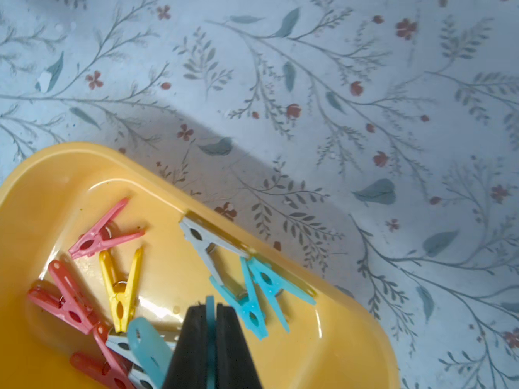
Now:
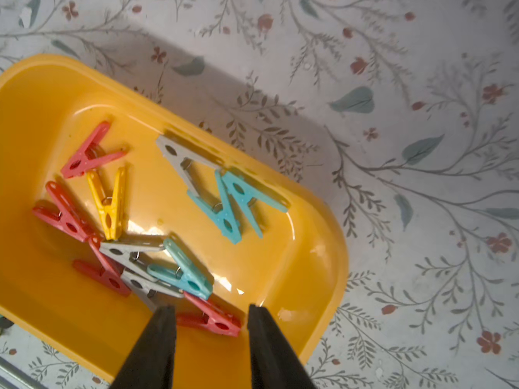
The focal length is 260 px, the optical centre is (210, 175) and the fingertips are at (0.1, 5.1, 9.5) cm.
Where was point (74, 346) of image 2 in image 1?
out of view
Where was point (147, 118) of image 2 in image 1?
[170, 199]
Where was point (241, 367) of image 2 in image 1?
out of view
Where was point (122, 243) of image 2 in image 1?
[133, 336]
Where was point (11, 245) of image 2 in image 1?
out of view
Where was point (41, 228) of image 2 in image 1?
[38, 315]
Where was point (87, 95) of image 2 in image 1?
[108, 170]
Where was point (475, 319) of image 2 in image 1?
out of view
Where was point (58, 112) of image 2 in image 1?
[74, 185]
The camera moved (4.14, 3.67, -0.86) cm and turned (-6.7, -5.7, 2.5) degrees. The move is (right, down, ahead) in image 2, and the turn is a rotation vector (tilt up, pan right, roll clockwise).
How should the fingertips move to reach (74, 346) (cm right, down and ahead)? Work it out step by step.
Same point in image 1: out of view, so can't triangulate
Depth by eye ≈ 17.8 cm
Right of the camera ≈ -9.4 cm
Down from the camera ≈ 11.0 cm
From the fingertips = (right, down, depth) - fingertips = (-9.4, 11.0, 17.8) - (0.1, 5.1, 9.5) = (-9.5, 5.9, 8.3) cm
Between the fingers? no
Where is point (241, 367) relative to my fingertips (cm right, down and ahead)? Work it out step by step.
Same point in image 1: out of view, so can't triangulate
Depth by eye ≈ 21.1 cm
Right of the camera ≈ 2.5 cm
Down from the camera ≈ 14.6 cm
From the fingertips = (right, down, depth) - fingertips = (2.5, 14.6, 21.1) - (0.1, 5.1, 9.5) = (2.4, 9.5, 11.6) cm
Between the fingers? no
